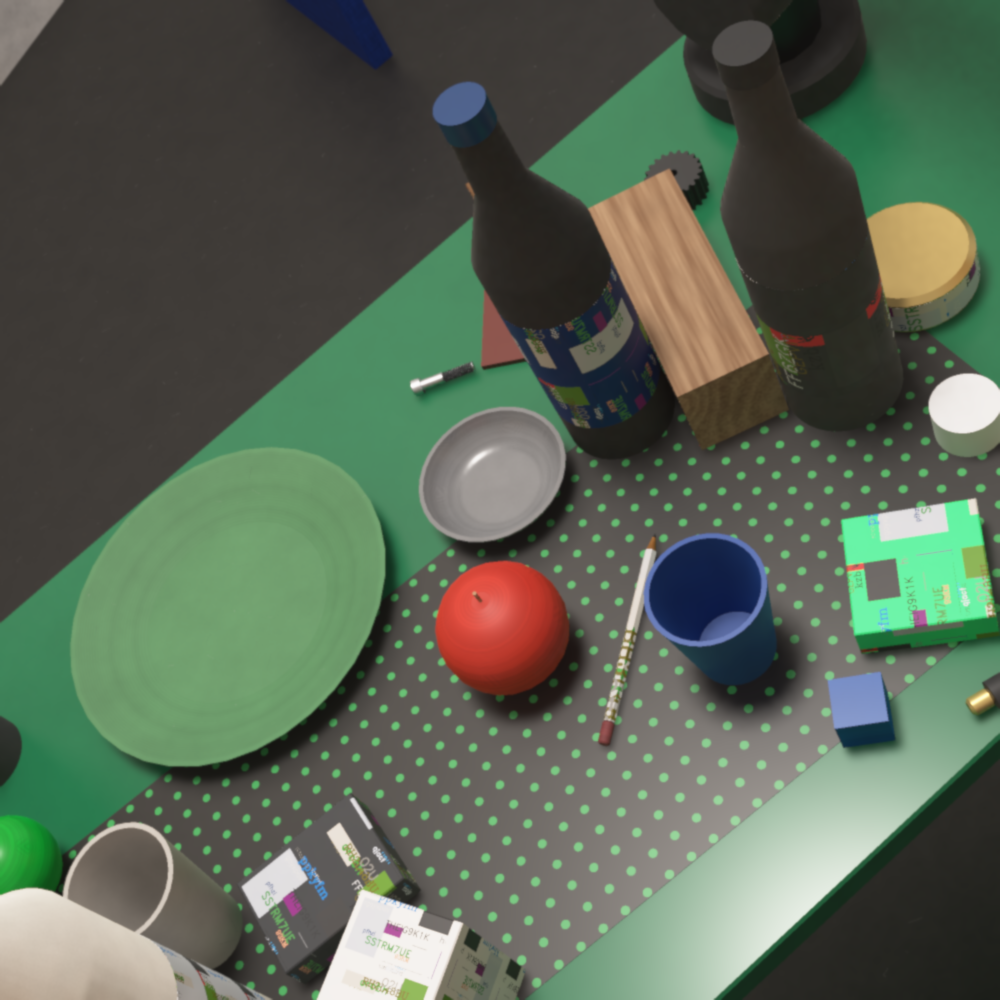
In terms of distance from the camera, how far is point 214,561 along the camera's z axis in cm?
109.3

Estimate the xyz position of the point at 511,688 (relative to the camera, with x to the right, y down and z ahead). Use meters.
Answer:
(0.007, 0.114, 0.919)

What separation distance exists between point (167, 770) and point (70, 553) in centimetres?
145.6

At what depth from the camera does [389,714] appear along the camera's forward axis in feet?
3.223

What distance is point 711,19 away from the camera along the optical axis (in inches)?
41.54

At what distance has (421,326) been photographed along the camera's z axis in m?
1.143

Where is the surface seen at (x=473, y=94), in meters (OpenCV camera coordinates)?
(-0.014, -0.213, 0.797)

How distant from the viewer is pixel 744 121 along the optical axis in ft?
2.541

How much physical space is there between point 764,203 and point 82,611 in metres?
0.575

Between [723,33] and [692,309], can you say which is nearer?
[723,33]

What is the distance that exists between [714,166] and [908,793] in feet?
1.640

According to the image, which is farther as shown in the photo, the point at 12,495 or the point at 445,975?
the point at 12,495

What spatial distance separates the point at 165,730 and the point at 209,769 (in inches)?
1.64

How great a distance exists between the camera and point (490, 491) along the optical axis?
1.038 m

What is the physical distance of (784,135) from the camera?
2.565 ft

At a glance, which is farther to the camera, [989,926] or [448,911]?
[989,926]

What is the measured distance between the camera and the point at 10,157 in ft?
9.817
